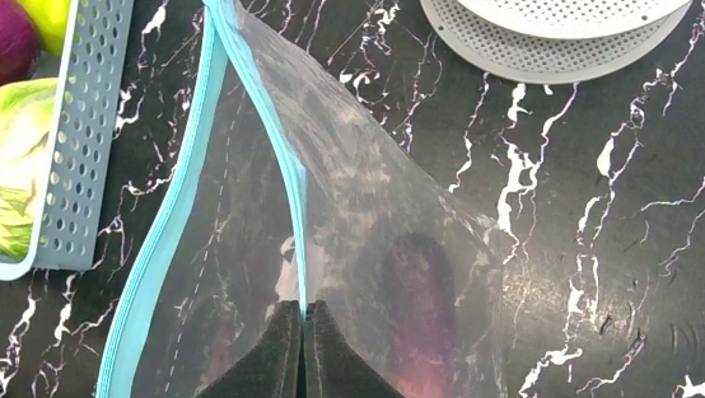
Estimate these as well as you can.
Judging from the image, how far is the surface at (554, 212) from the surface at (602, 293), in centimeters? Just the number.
6.2
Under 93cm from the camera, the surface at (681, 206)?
yes
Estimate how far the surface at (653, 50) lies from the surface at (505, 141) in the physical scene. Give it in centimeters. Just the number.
11.8
